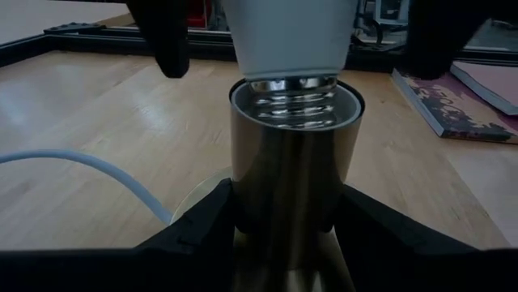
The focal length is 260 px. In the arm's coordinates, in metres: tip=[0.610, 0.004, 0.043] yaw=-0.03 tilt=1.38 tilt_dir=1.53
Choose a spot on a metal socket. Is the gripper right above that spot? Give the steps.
Metal socket: at (293, 162)
Where the gripper would land: (279, 243)
Error right in the picture ≈ -0.002 m
Error up in the picture ≈ -0.026 m (measured in the arm's xy plane; from this camera angle, the point appears above the landing spot)
Picture right, in the arm's axes = (cos(yaw), sin(yaw)) = (cos(-0.03), sin(-0.03)) = (1.000, -0.030)
Picture up, in the arm's axes = (-sin(yaw), cos(yaw)) = (0.030, 1.000)
Move = error right * picture right + error up * picture up = -0.002 * (1.000, -0.030) + (-0.026) * (0.030, 1.000) = (-0.003, -0.026) m
Target = tip + move = (0.610, 0.004) + (-0.003, -0.026) = (0.607, -0.022) m
Length of the move = sqrt((-0.003)^2 + (-0.026)^2) = 0.026 m
Lined up (within 0.02 m)? 0.026 >= 0.02, so no
